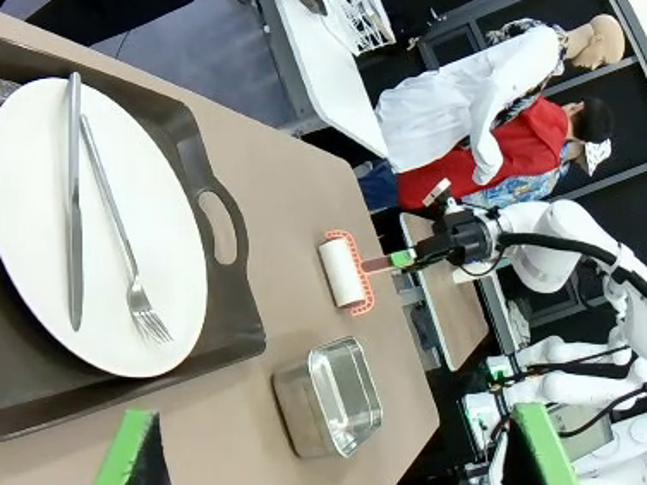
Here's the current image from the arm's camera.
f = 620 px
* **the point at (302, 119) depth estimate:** 1.41 m
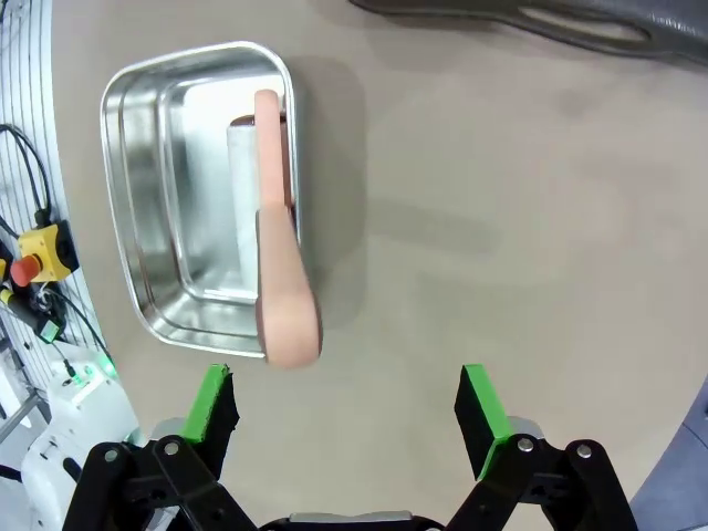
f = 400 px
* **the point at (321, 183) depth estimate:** 0.25 m
